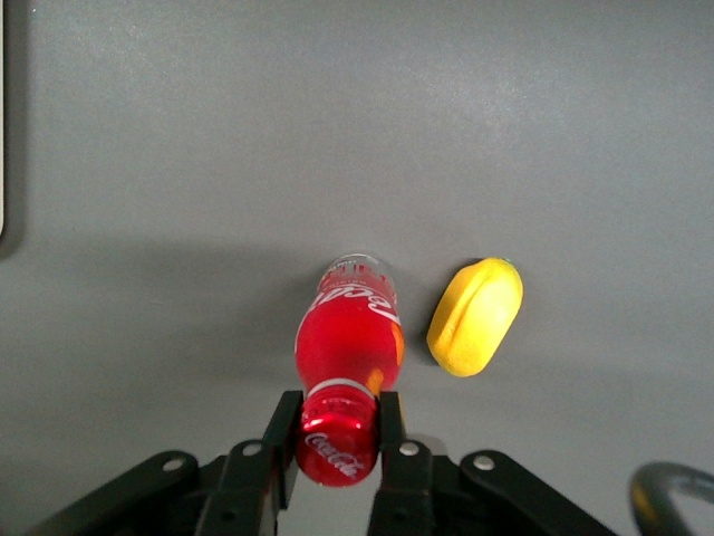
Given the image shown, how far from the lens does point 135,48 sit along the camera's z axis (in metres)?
0.27

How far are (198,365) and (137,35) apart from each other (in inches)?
8.86

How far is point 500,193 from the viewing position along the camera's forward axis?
0.29 metres

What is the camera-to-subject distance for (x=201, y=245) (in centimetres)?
29.7

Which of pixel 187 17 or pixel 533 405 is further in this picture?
pixel 533 405

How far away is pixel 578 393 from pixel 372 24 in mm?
297

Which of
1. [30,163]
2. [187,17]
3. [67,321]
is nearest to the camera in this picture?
[187,17]

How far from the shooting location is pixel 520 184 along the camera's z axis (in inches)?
11.30

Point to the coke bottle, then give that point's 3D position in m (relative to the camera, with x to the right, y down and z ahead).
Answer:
(347, 355), at (-0.006, 0.033, 0.165)

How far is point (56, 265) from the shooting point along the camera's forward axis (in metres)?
0.30

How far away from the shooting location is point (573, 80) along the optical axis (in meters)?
0.27

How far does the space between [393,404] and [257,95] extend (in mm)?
221

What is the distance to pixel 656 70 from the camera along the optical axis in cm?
27.1

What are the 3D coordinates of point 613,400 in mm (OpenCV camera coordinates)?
(190, 100, 322)

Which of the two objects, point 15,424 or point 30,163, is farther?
point 15,424

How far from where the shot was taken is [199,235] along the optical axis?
29.6cm

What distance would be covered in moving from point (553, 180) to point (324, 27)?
0.586ft

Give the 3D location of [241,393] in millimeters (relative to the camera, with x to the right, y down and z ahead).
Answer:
(-91, 94, 322)
